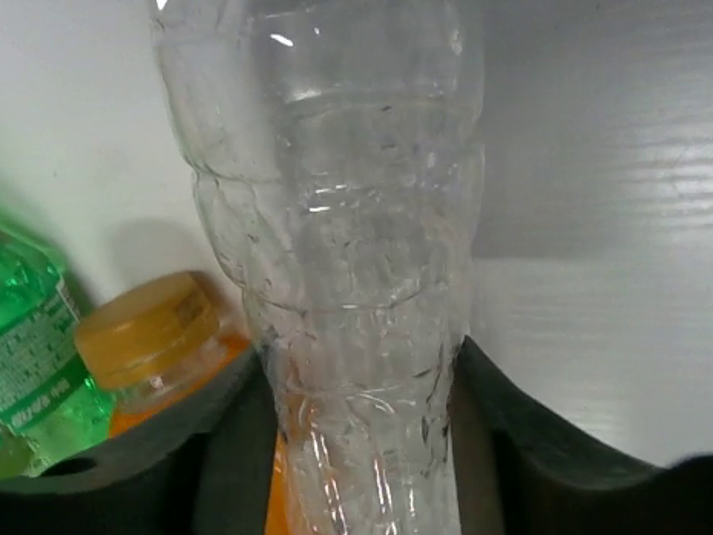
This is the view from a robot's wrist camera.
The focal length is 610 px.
1. From where the camera stands, is point x=8, y=319 or point x=356, y=269 closer?
point x=356, y=269
2. I'd like to know the distance between point x=356, y=269 and point x=8, y=319.
124 millimeters
3. How far back from the lens is point x=693, y=221?
144 millimeters
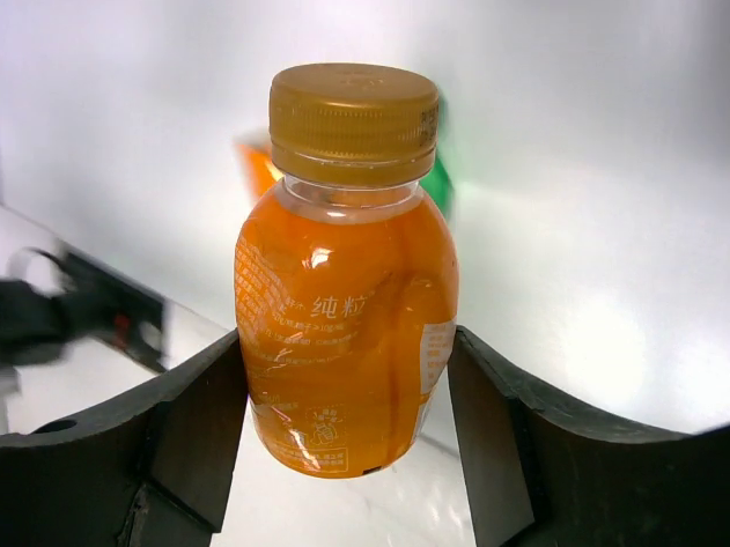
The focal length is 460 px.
4. From where the camera stands, is point x=32, y=316 or point x=347, y=346 closer?
point x=347, y=346
5. I'd like to know the distance between point x=32, y=316 and point x=174, y=288.
128 millimeters
6. How far back from the lens is point x=266, y=424?
123 millimeters
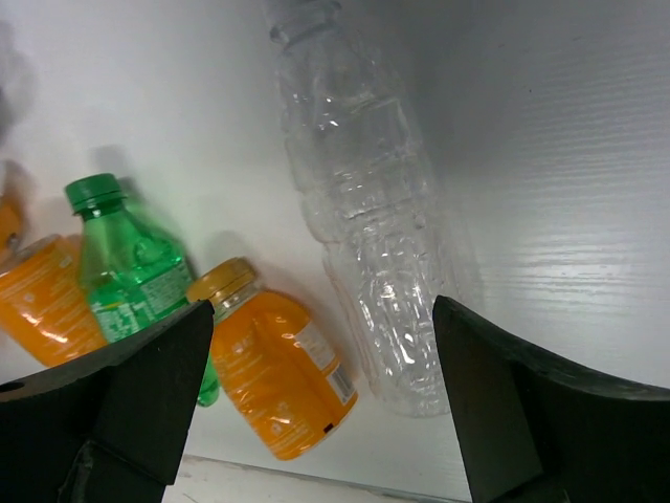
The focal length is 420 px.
7. I'd like to know the distance between point x=584, y=482 and point x=536, y=425.
12 millimeters
8. How far back from the lens is point x=109, y=324?
242 millimeters
